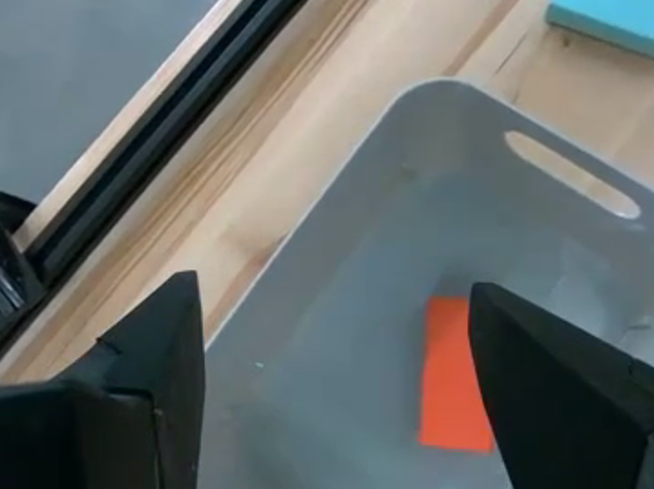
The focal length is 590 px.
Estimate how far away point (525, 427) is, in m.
0.09
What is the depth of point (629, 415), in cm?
6.2
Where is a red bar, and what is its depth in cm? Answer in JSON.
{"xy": [455, 378], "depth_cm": 24.6}
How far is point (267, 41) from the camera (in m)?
0.33
